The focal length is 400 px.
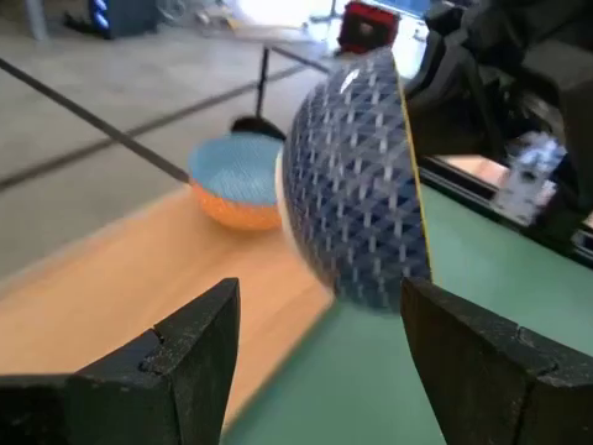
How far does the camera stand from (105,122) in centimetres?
221.9

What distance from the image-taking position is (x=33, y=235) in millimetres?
1522

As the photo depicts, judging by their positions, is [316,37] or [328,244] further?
[316,37]

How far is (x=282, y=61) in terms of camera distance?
3.40 meters

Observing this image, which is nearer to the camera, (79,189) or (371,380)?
(371,380)

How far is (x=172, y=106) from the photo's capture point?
2.48 meters

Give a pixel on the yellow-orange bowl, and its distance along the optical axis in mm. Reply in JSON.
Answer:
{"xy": [237, 213], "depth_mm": 366}

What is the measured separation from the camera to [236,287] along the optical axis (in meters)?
0.10

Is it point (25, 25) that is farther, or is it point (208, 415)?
point (25, 25)

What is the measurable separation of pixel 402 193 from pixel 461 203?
52.8 centimetres

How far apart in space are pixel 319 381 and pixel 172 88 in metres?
2.69

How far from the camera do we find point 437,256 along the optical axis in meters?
0.51

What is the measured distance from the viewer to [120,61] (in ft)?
9.42

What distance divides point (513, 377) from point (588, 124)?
0.13 meters

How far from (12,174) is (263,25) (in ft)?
9.13

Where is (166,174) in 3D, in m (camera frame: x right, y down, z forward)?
(-0.641, -0.233, 1.945)

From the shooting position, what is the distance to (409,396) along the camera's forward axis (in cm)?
35.8

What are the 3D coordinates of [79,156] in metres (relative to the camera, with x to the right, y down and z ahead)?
(-1.076, -0.328, 1.944)
